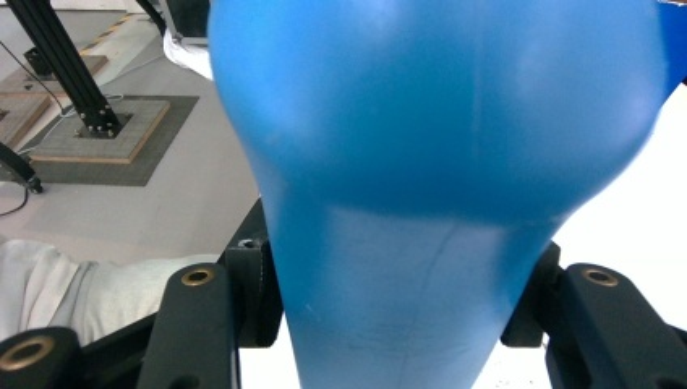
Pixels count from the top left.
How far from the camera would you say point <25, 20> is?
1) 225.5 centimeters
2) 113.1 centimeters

2) 113.1 centimeters

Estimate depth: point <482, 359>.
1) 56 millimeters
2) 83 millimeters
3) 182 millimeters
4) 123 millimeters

2) 83 millimeters

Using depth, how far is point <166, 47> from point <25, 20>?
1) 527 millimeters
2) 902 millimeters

2) 902 millimeters

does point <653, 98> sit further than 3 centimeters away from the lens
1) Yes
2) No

1) Yes

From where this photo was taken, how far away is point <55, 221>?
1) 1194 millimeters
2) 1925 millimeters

1) 1194 millimeters

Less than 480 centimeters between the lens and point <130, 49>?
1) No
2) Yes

2) Yes

